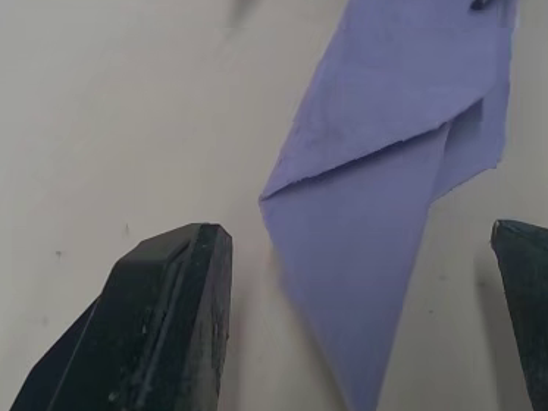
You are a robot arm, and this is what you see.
**Question:** How far does the camera sit from the point at (509,408)?
**Answer:** 10.9cm

**Question:** How far is the point at (456,328) from me, looking through this camera?
**Answer:** 11.8cm

**Question:** Which is closer to the camera if you compare the point at (394,380) and the point at (83,328)?
**Answer:** the point at (83,328)

